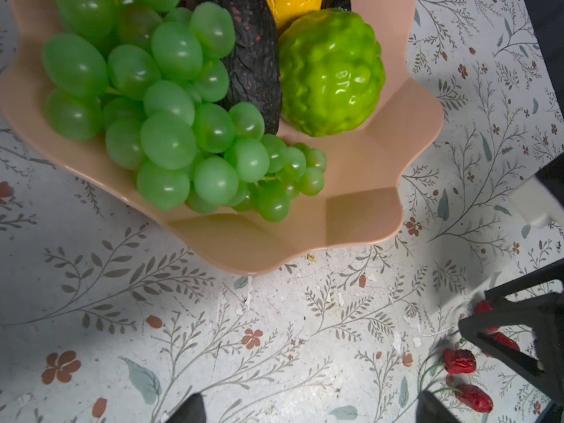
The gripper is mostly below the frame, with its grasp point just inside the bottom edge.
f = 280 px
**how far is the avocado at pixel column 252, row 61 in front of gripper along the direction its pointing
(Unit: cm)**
10.4 cm

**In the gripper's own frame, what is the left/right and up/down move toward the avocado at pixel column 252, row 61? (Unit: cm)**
left 2.7 cm, up 10.3 cm

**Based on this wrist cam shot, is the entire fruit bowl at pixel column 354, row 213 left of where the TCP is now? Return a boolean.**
false

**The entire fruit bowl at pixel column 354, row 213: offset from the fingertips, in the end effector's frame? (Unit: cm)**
right 3.2 cm, up 2.3 cm, forward 11.5 cm

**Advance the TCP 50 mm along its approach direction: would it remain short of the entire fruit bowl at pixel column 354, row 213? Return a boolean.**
true

